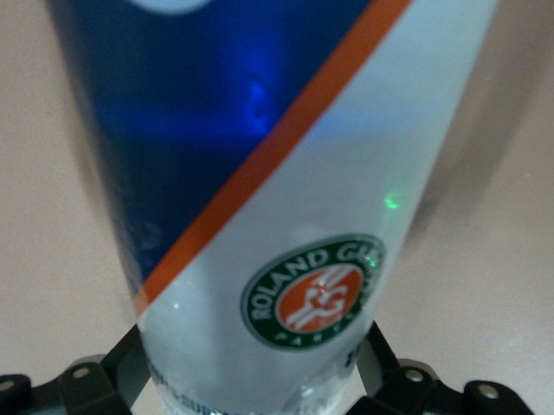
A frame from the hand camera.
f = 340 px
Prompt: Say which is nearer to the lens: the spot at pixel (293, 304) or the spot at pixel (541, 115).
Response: the spot at pixel (293, 304)

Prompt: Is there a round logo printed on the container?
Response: Yes, there is.

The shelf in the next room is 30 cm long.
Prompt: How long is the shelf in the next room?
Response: 30 cm.

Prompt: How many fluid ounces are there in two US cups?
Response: There are 16 US fluid ounces in two US cups.

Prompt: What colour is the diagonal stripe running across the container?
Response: The diagonal stripe is orange.

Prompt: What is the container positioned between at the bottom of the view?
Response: It is between the two black gripper fingers.

